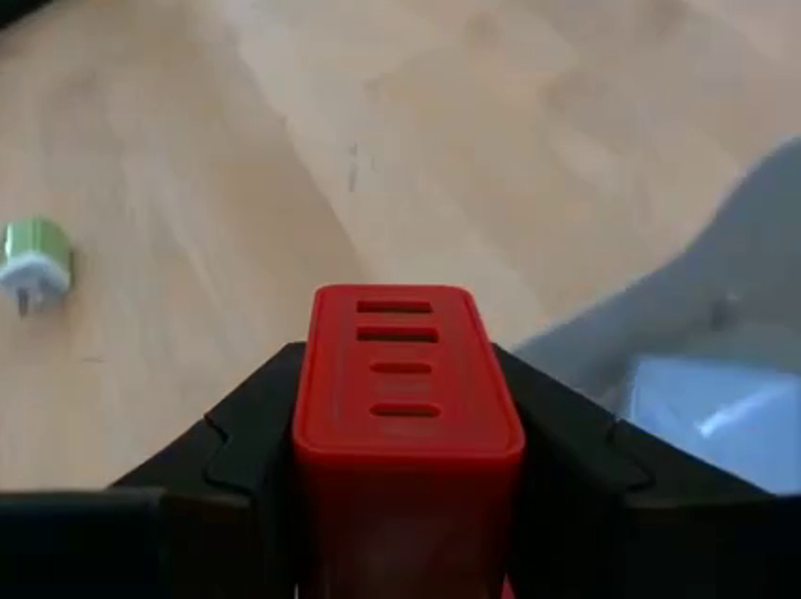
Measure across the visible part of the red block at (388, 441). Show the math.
True size ≈ 2.6 cm
Endpoints: (293, 441), (524, 441)
Size in pixels = 524 - 293 = 231 px
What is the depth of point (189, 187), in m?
0.325
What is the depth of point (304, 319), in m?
0.254
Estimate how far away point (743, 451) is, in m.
0.151
